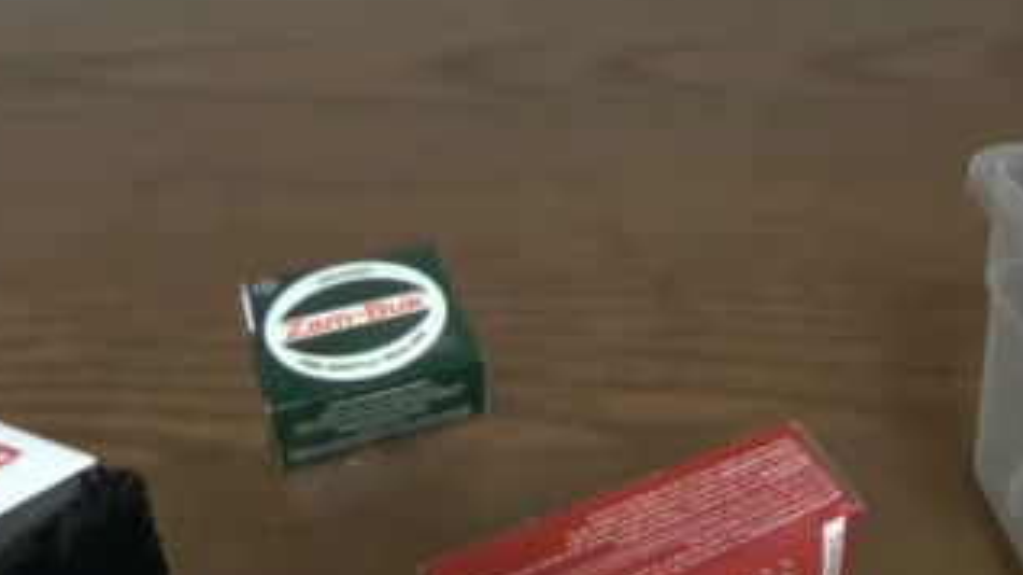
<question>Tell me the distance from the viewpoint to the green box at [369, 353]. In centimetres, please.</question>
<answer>31.3</answer>
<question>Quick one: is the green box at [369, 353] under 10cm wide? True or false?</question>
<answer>True</answer>
